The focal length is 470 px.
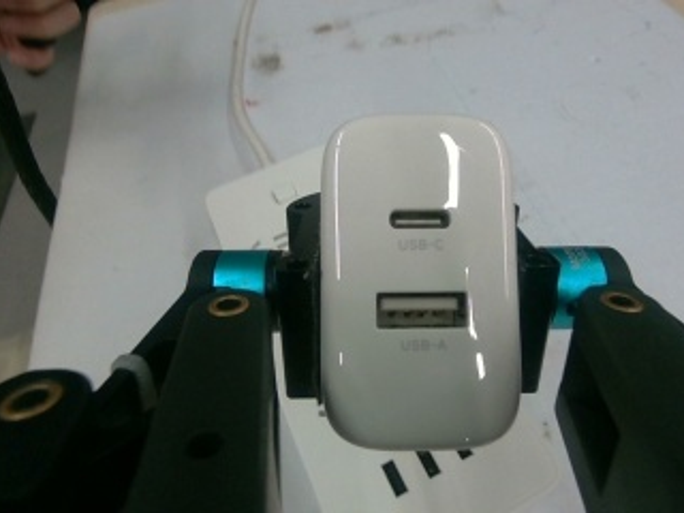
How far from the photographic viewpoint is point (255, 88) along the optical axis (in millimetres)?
382

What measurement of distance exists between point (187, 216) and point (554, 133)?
250mm

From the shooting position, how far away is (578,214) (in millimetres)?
265

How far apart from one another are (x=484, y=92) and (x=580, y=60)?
0.083 m

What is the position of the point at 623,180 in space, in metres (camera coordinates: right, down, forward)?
(0.171, -0.046, 0.274)

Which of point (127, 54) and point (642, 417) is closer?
point (642, 417)

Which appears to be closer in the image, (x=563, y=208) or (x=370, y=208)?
(x=370, y=208)

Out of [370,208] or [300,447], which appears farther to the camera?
[300,447]

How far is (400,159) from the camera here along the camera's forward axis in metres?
0.085

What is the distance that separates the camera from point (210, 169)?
33.1 cm

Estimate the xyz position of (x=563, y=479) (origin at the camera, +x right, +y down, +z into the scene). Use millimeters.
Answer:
(92, 93, 188)

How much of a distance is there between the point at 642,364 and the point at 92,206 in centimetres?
34.3

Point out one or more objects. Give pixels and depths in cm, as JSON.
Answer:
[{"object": "strip", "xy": [249, 219], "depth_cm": 25.7}, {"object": "white USB charger", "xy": [417, 281], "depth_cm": 8.2}]

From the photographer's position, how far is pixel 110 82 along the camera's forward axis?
1.375 feet

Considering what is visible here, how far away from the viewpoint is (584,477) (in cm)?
7.0

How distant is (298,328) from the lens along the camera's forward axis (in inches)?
3.52

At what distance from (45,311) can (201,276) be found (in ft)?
0.782

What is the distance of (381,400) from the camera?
0.081 metres
